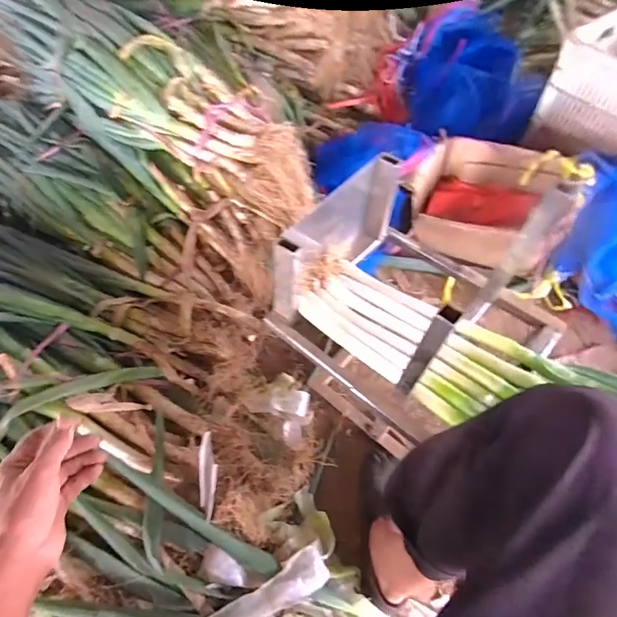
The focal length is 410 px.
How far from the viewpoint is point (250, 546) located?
0.638 meters

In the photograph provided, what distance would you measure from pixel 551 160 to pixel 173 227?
0.940 metres

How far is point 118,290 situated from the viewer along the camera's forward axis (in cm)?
98.5

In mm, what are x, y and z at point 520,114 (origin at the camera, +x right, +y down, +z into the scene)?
(640, -585, 1411)

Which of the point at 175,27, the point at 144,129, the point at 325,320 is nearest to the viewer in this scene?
the point at 325,320

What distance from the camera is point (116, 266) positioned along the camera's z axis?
3.338ft

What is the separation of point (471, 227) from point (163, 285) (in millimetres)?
734

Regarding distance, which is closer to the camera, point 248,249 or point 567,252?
point 248,249

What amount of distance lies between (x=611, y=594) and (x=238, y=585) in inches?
20.16

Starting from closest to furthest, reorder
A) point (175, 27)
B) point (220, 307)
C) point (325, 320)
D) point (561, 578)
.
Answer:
point (561, 578), point (325, 320), point (220, 307), point (175, 27)

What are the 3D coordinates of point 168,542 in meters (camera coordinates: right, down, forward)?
(-0.228, 0.382, 0.621)

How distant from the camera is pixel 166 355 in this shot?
2.827 ft

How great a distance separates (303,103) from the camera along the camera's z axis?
1.367 metres

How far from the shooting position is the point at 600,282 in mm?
1067

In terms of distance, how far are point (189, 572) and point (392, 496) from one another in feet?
1.155

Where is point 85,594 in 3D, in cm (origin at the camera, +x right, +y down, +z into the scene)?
(-35.4, 45.4, 58.4)

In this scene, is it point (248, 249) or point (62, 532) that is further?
point (248, 249)

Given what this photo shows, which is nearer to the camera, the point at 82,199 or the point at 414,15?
the point at 82,199

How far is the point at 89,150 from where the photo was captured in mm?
1162

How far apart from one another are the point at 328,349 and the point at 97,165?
830 mm

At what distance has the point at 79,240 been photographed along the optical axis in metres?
1.095

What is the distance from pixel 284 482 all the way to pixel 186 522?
18.2 centimetres

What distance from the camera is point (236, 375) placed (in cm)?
86.3
